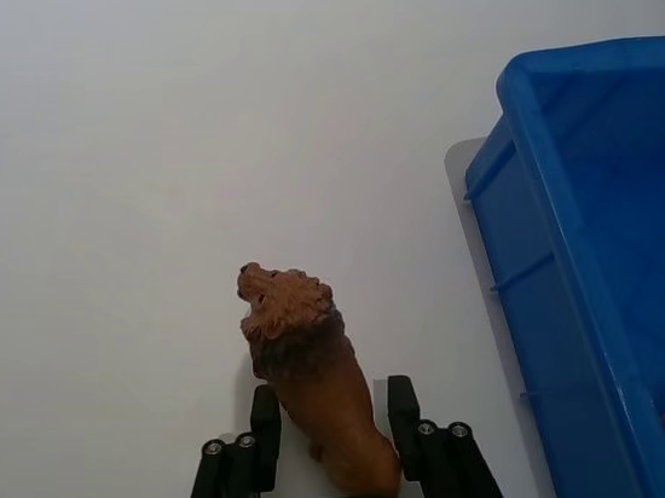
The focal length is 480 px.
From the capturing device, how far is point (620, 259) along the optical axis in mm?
227

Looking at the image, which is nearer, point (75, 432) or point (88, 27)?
point (75, 432)

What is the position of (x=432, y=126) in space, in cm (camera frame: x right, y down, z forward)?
(5.2, -6.5, 25.1)

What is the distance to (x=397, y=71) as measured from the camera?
0.855 feet

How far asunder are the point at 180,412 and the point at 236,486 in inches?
2.25

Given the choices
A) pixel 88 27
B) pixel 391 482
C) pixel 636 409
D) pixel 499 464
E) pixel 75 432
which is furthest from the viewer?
pixel 88 27

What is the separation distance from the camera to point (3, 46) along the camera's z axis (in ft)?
0.780

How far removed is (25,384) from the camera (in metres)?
0.181

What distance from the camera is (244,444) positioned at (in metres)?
0.153

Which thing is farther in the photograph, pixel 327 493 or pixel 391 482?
pixel 327 493

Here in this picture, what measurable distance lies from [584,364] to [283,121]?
0.170m

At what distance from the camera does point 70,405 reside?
0.592ft

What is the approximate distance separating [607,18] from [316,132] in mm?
204

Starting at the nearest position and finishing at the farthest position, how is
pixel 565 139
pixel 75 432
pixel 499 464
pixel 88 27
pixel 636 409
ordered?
pixel 636 409
pixel 75 432
pixel 499 464
pixel 565 139
pixel 88 27

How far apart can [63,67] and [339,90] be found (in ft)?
0.469

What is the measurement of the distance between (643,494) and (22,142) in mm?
274

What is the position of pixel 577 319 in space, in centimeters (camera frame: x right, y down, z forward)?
(7.7, 2.2, 15.1)

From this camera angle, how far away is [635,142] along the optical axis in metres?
0.235

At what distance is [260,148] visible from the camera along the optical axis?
0.234m

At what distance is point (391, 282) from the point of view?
0.717 ft

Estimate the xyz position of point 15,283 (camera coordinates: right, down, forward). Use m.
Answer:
(-0.134, 0.015, 0.196)

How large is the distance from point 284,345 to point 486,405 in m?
0.110

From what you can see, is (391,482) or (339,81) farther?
(339,81)
